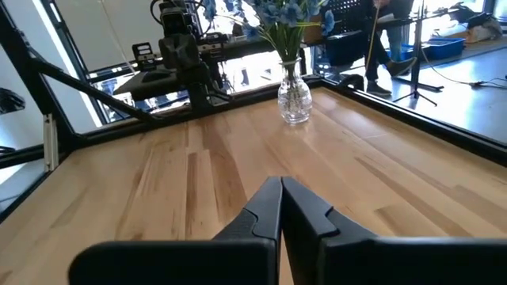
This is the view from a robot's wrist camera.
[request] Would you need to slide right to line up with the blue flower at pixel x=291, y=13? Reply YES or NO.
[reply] YES
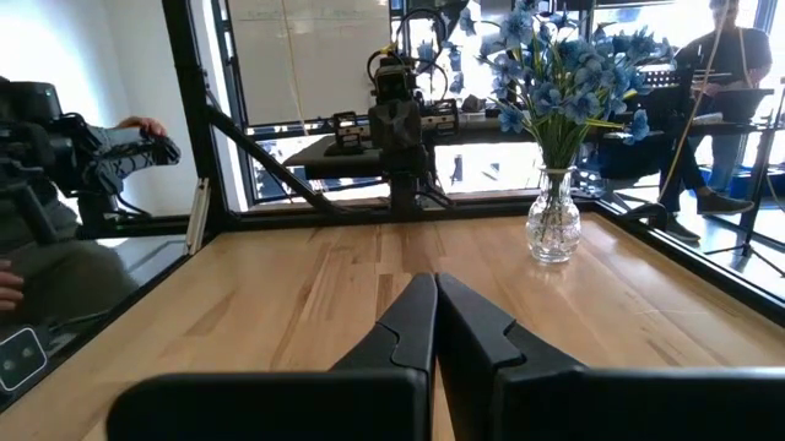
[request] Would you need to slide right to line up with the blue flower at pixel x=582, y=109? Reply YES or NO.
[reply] YES
